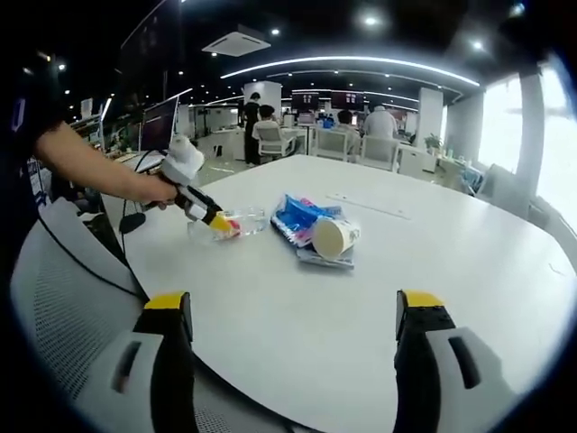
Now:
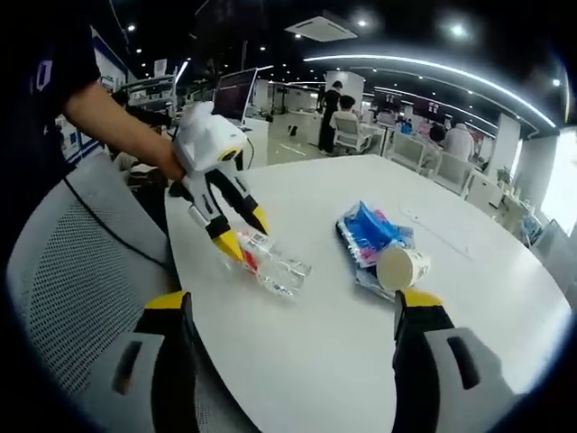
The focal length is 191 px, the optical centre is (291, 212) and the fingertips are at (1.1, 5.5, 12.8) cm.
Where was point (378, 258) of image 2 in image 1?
[311, 235]
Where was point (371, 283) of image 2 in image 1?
[311, 256]
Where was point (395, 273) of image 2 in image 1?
[329, 243]
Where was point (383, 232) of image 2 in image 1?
[311, 213]
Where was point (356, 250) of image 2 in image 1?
[292, 235]
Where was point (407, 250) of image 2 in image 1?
[334, 220]
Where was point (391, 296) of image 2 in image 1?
[332, 262]
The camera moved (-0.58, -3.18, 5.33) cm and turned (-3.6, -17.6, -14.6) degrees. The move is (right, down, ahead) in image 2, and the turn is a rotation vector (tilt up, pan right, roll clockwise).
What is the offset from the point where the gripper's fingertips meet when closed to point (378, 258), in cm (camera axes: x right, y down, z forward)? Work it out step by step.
Match in image 1: (311, 235)
Lens distortion: too large to triangulate
Estimated depth ≈ 27.9 cm
Right of the camera ≈ 13.9 cm
Down from the camera ≈ 7.4 cm
From the fingertips = (right, down, depth) - fingertips = (13.9, 7.4, 27.9) - (1.1, 5.5, 12.8) = (12.8, 1.9, 15.1) cm
Is that point where the fingertips would close? no
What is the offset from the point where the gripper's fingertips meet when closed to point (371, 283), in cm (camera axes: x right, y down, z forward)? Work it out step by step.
Match in image 1: (311, 256)
Lens distortion: too large to triangulate
Estimated depth ≈ 26.8 cm
Right of the camera ≈ 12.7 cm
Down from the camera ≈ 11.2 cm
From the fingertips = (right, down, depth) - fingertips = (12.7, 11.2, 26.8) - (1.1, 5.5, 12.8) = (11.6, 5.7, 14.0) cm
Is that point where the fingertips would close? no
